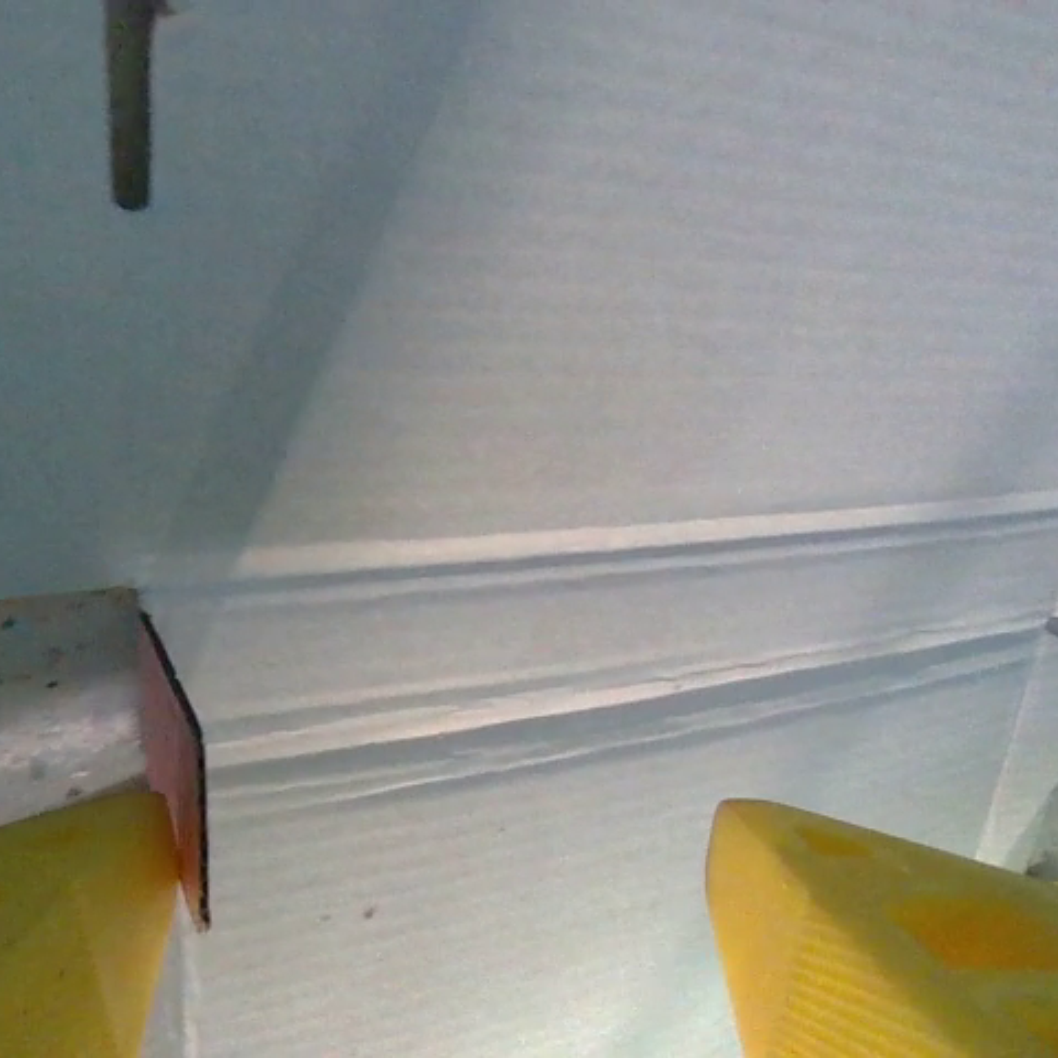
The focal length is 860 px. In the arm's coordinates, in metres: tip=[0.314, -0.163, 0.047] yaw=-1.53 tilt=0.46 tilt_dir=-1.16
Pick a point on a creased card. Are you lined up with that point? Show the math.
Creased card: pixel (605, 331)
Going straight down, the gripper lands at: (334, 691)
Offset right in the image ≈ 0.043 m
Offset up in the image ≈ 0.050 m
Image right, in the arm's axes = (cos(yaw), sin(yaw)) = (cos(-1.53), sin(-1.53)) = (0.041, -0.999)
Image up, in the arm's axes = (-sin(yaw), cos(yaw)) = (0.999, 0.041)
Move = offset right × image right + offset up × image up = 0.043 × (0.041, -0.999) + 0.050 × (0.999, 0.041) = (0.052, -0.041) m
Target = tip + move = (0.314, -0.163) + (0.052, -0.041) = (0.366, -0.204) m
Distance to move = √(0.052² + (-0.041)²) = 0.066 m
Lined up (within 0.02 m)? 0.066 ≥ 0.02, so no
